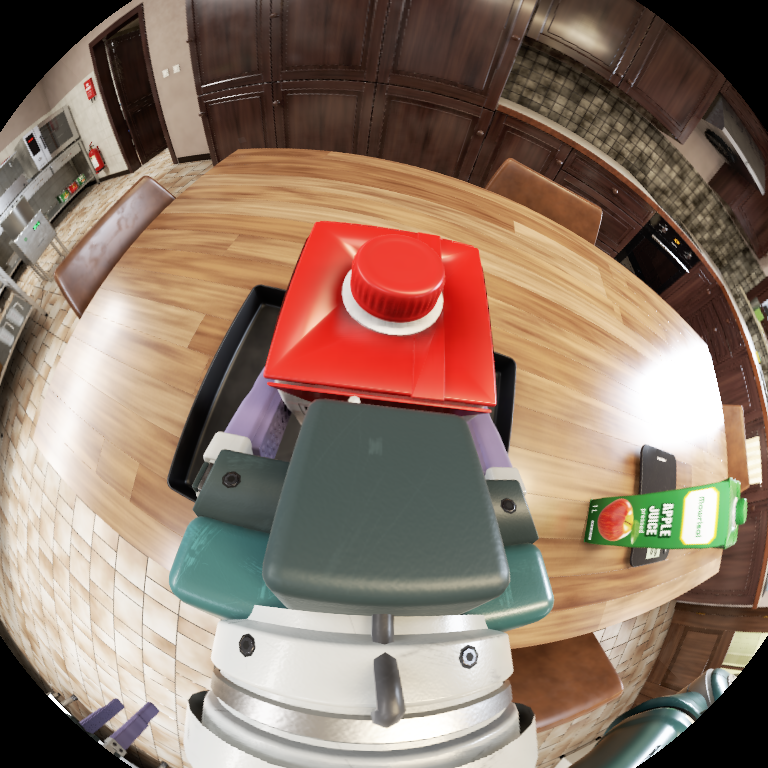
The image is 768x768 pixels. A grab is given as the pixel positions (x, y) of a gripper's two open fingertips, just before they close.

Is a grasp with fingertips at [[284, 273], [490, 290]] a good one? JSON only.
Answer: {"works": true}

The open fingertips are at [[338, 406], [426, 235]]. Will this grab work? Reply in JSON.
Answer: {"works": false, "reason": "blocked"}

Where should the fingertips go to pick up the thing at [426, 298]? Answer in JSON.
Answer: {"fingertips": [[317, 273], [469, 308]]}

